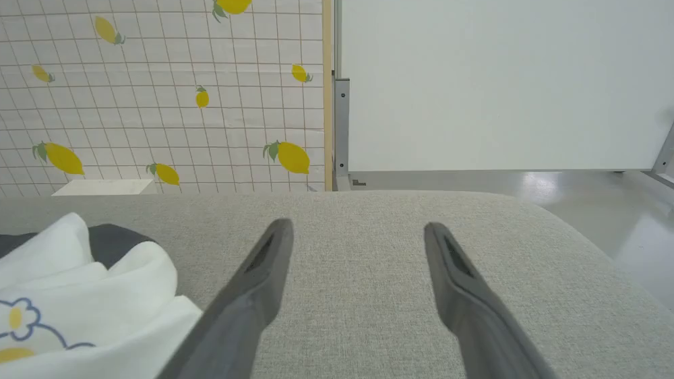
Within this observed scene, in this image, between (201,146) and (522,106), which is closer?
(201,146)

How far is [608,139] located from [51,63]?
1629 millimetres

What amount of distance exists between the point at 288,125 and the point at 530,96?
761mm

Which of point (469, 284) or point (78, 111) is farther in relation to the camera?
point (78, 111)

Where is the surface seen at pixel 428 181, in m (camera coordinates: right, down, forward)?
(0.328, -0.030, 1.193)

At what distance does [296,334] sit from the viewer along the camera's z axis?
210 millimetres

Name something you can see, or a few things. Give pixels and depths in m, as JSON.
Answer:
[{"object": "white board", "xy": [521, 59], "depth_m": 0.969}, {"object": "lemon-print wall", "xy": [117, 94], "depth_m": 0.800}]

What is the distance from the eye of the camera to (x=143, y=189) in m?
0.866

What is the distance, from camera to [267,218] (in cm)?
33.7

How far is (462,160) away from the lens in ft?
3.677

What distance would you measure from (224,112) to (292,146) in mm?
185

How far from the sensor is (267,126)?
850mm

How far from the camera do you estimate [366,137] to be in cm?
107.1

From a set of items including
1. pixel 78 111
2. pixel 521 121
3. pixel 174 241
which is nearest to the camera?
pixel 174 241

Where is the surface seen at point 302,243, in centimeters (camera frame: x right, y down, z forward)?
(-3.1, 4.8, 29.7)

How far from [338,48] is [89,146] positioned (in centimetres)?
70.6

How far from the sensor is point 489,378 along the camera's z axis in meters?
0.061

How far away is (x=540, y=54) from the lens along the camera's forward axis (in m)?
0.966
